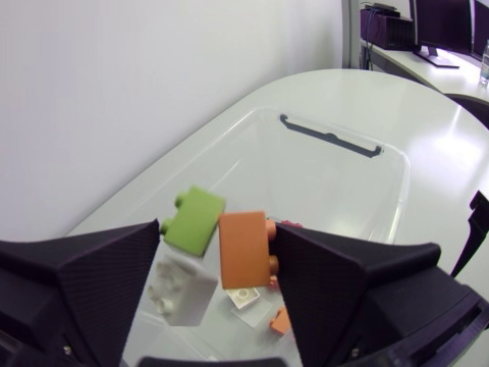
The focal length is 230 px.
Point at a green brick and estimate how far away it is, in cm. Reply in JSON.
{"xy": [194, 220], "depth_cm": 9.8}
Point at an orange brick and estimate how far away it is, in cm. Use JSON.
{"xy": [245, 248], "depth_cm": 8.8}
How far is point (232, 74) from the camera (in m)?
0.624
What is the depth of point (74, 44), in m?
0.309
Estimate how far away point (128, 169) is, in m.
0.497
